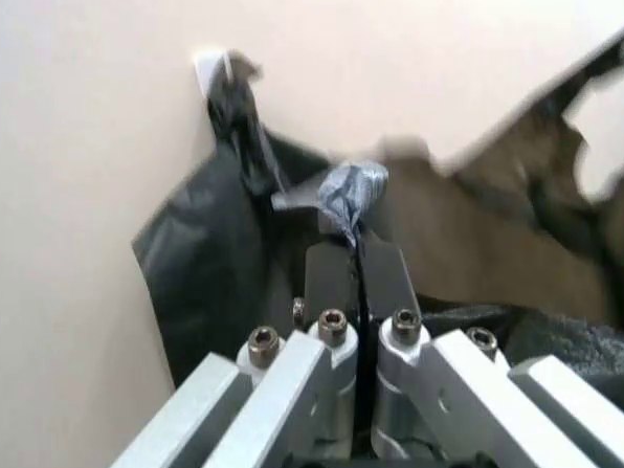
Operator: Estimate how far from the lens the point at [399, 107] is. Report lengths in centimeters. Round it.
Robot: 59 centimeters.
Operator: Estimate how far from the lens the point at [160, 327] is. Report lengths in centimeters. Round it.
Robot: 30 centimeters.
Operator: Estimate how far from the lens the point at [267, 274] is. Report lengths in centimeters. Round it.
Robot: 38 centimeters.
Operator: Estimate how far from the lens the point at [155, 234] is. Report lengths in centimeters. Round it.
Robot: 32 centimeters.
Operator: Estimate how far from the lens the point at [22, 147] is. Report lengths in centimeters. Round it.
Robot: 31 centimeters.
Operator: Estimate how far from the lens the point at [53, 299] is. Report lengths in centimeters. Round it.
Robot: 31 centimeters.
